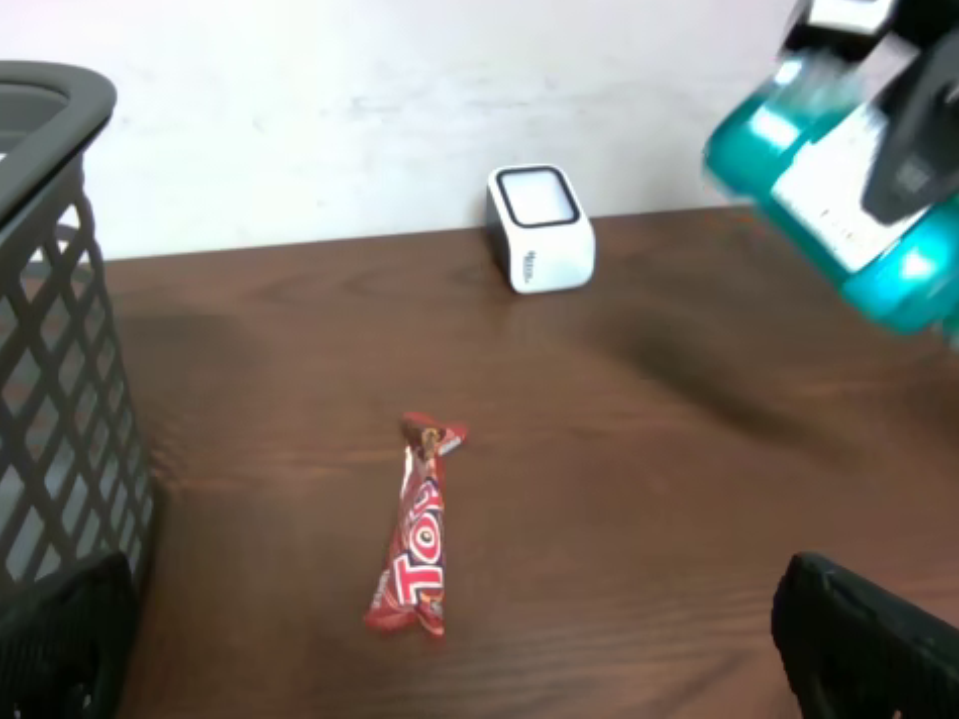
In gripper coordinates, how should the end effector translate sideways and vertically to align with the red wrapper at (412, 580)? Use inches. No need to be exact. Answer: It's 1 in left and 8 in down in the gripper's frame.
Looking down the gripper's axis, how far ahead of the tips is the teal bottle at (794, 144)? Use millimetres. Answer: 252 mm or so.
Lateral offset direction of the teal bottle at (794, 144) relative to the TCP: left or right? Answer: Right, that's it.
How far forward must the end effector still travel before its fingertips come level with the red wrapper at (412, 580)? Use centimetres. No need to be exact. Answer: About 21 cm, forward only.
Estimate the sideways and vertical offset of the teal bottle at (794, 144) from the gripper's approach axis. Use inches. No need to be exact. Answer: In the end effector's frame, pointing the fingers straight at the teal bottle at (794, 144) calls for a shift of 6 in right and 1 in up.
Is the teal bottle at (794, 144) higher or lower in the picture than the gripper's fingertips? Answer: The teal bottle at (794, 144) is higher in the picture.
